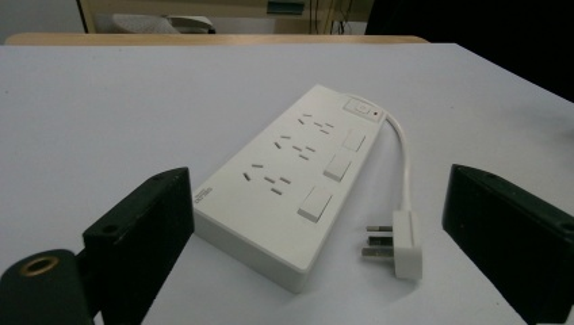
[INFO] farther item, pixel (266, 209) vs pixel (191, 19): Pixel (191, 19)
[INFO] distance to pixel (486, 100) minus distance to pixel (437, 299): 25.9 centimeters
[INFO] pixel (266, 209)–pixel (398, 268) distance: 9.1 centimeters
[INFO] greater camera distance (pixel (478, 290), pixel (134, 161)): Pixel (134, 161)
